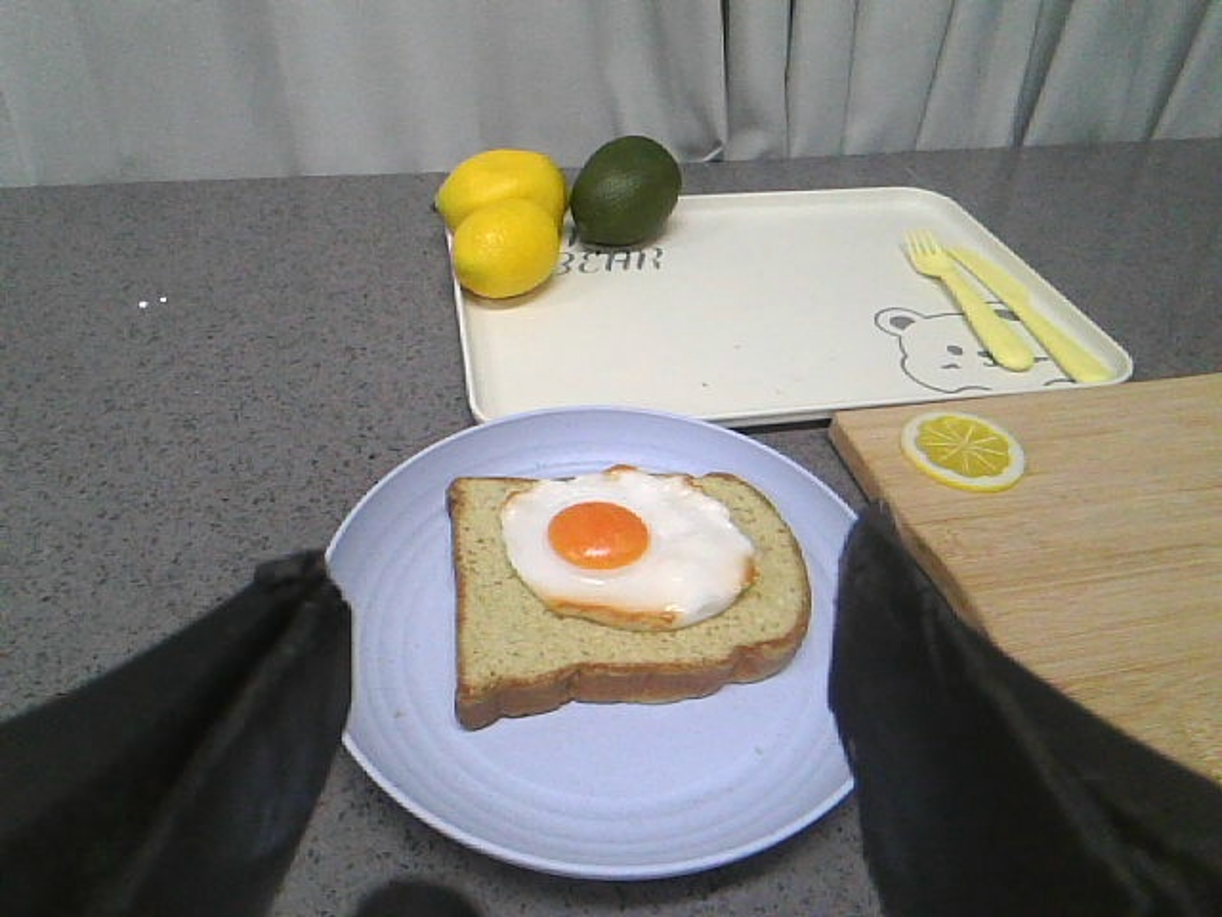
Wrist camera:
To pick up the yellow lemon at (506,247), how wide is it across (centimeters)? Approximately 6.3 centimeters
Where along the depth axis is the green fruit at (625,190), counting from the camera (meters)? Approximately 0.606 meters
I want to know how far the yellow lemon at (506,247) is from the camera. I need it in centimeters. Approximately 55.1 centimeters
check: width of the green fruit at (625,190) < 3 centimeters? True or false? False
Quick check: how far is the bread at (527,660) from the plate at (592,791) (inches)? Approximately 2.0 inches
